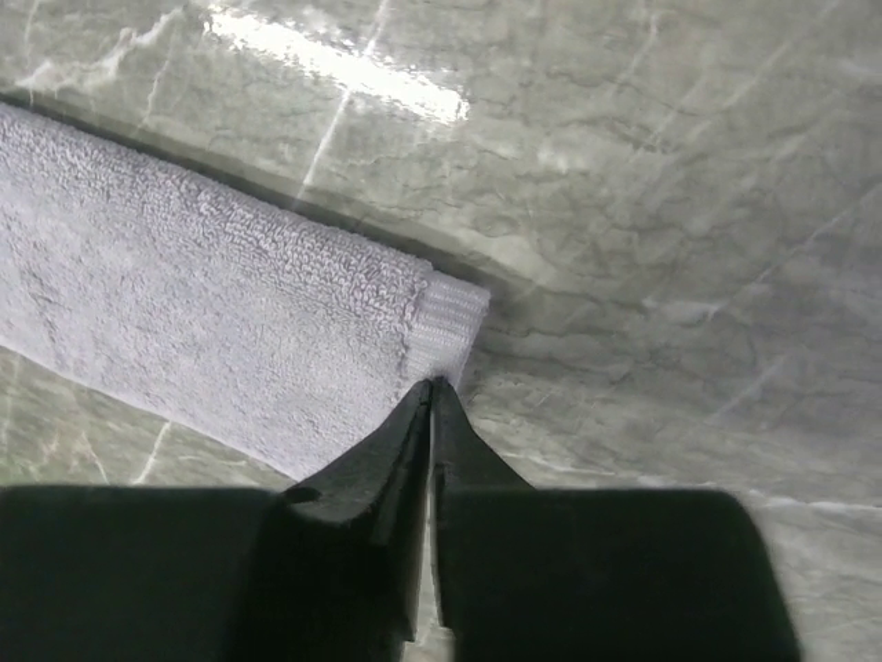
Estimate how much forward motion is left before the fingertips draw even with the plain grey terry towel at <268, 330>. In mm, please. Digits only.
28

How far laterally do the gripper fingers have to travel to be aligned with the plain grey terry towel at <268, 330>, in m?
left by 0.053

